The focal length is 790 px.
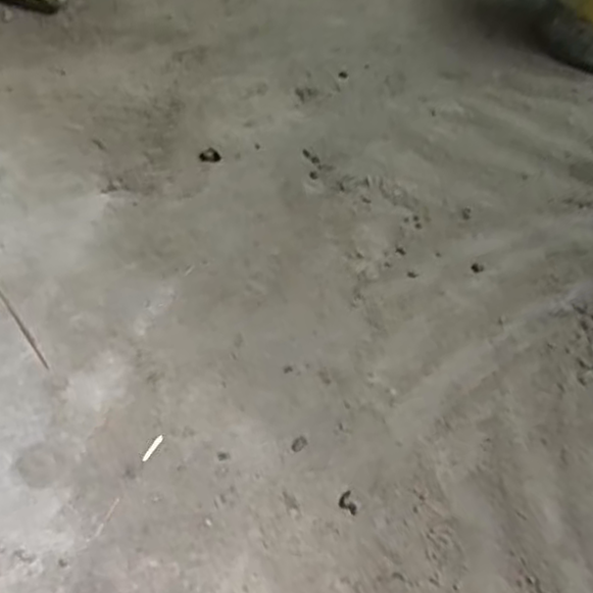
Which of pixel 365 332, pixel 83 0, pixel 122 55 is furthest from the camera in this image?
pixel 83 0

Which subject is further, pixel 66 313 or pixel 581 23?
pixel 581 23

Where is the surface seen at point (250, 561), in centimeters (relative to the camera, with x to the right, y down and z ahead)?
(-4.9, 28.1, 81.7)

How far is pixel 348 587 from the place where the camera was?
31.64 inches

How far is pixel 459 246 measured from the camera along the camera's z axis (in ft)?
3.82

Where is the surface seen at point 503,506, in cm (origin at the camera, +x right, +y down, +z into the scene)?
(23.5, 23.9, 88.8)

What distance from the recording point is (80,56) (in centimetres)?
135.5

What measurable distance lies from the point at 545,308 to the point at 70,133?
0.76 metres

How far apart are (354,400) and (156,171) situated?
0.49m

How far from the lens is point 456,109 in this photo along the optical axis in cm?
135.2

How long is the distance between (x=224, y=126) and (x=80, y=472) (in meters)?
0.65

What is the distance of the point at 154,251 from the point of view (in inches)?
43.74

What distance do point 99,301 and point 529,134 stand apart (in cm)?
79.6

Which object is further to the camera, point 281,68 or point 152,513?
point 281,68

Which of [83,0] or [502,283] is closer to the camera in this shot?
[502,283]

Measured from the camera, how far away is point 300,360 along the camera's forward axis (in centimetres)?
99.5

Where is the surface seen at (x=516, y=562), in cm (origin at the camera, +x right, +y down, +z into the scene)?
(24.0, 29.1, 84.8)

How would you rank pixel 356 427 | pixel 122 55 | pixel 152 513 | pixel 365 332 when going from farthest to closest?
pixel 122 55 → pixel 365 332 → pixel 356 427 → pixel 152 513

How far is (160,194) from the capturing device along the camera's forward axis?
1.19 m

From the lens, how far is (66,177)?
1187 millimetres

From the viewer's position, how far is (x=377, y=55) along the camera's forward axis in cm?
146.2

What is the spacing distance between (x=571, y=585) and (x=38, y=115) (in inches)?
39.88

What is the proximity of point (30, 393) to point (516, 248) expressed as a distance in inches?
28.12
